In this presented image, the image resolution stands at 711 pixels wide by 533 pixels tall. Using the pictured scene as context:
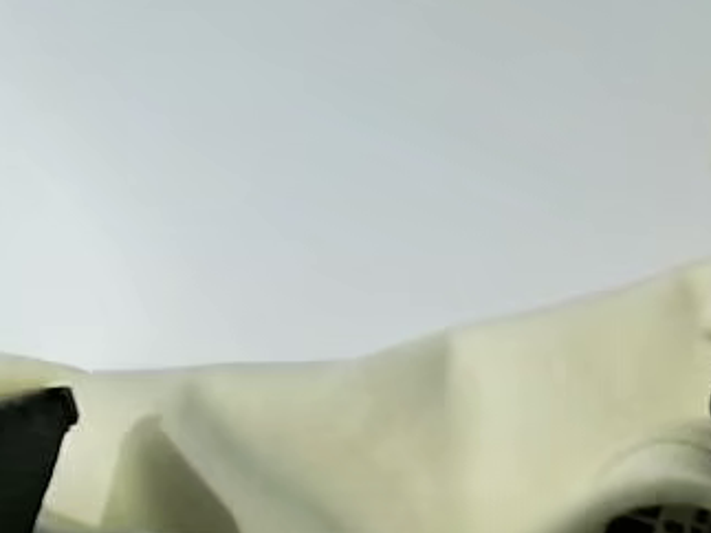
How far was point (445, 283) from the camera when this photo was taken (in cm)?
14.7

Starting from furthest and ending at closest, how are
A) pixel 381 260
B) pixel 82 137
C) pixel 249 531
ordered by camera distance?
pixel 82 137, pixel 381 260, pixel 249 531

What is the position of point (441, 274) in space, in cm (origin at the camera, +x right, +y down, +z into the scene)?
(1.9, 0.2, 15.0)

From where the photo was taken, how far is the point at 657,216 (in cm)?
13.0

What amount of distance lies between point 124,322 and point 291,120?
0.076 m

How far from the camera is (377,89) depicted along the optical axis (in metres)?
0.205

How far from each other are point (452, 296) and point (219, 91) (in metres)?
0.129

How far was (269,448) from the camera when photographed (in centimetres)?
11.0

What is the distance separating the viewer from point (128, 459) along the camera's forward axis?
116 mm

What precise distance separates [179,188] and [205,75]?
53mm

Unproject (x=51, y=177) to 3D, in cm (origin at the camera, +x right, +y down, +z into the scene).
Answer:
(-9.8, -2.7, 24.5)

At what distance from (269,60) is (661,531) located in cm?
20.1

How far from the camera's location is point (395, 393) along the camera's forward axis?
0.356ft

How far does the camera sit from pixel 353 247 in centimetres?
16.8

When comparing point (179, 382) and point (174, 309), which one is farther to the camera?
point (174, 309)

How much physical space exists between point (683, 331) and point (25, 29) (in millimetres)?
312

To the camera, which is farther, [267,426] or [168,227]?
[168,227]

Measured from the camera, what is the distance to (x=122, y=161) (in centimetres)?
23.4

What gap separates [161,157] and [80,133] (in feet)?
0.151

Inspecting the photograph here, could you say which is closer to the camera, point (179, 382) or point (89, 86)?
point (179, 382)

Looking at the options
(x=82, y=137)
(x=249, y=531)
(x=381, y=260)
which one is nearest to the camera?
(x=249, y=531)

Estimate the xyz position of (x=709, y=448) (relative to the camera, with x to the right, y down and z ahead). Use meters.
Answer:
(0.044, 0.022, 0.076)

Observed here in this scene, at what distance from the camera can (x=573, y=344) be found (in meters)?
0.120
